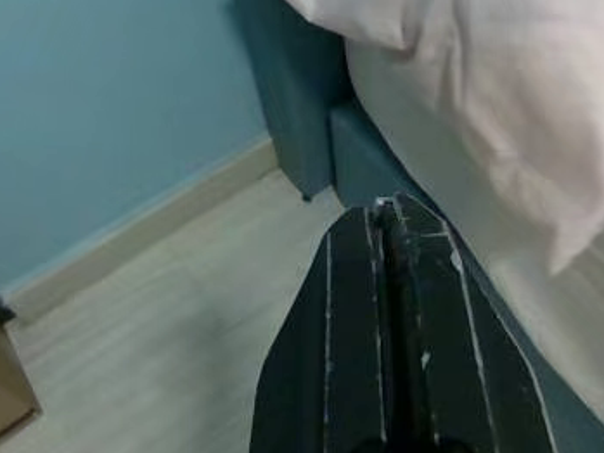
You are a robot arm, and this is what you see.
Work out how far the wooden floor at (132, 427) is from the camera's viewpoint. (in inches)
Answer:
34.0 in
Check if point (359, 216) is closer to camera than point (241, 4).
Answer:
Yes
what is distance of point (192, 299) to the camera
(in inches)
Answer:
36.3 in
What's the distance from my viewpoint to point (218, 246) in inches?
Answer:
37.5 in
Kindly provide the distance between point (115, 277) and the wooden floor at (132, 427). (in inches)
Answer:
7.7 in
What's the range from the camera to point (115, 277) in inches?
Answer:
37.4 in
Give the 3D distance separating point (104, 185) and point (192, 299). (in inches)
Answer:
7.4 in
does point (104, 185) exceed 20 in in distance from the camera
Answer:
Yes
